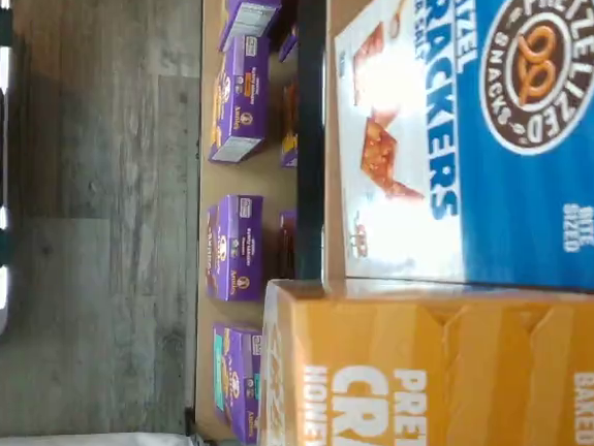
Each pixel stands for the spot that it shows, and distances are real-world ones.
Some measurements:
how far away is the spot at pixel (x=194, y=389) from the spot at pixel (x=264, y=32) Just about 56.4 centimetres.
So how far away from us is the spot at pixel (x=167, y=199) in this picture? Roughly 105.5 centimetres.
Find the depth of the spot at pixel (x=264, y=32). 92.9 centimetres from the camera.
distance from the spot at pixel (x=156, y=339) to the spot at pixel (x=290, y=116)? It's about 42.7 centimetres.
